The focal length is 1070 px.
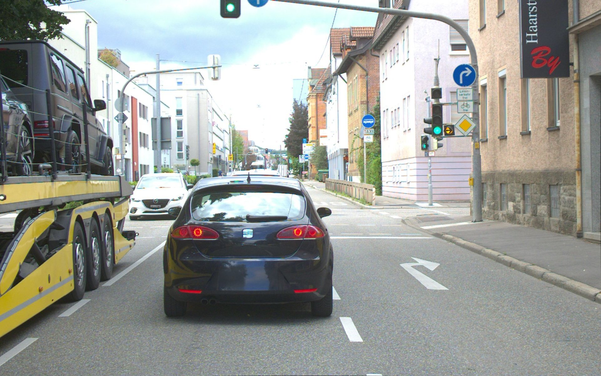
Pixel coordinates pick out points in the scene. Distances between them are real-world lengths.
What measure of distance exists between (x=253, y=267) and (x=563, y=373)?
3093 mm

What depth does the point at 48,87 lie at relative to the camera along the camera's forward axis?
14668mm

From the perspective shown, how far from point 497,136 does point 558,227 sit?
652cm

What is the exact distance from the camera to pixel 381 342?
31.6ft

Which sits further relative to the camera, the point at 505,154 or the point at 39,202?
the point at 505,154

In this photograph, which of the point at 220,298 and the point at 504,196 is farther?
the point at 504,196

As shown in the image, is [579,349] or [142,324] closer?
[579,349]

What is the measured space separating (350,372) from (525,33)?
1795cm

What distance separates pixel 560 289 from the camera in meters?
13.8

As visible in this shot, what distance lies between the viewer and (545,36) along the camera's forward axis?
19.9m

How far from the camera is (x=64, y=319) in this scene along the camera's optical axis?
11.3 meters

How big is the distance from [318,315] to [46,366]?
9.43 ft

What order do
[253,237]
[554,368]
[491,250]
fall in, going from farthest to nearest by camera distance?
[491,250]
[253,237]
[554,368]

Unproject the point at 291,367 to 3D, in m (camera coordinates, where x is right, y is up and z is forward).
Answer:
(-0.05, -1.45, 8.59)

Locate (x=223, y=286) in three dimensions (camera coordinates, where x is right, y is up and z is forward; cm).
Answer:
(-70, -95, 1004)

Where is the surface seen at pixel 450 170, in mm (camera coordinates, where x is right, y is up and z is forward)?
(6052, 535, 42674)

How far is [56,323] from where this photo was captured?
1098 centimetres

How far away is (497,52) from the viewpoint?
2788 cm

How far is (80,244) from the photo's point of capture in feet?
41.8

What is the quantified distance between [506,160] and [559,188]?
5.31 m

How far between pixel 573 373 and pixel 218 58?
1438 inches

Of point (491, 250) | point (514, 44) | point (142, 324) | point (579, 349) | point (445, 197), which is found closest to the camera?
point (579, 349)

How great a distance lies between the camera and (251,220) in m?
10.3
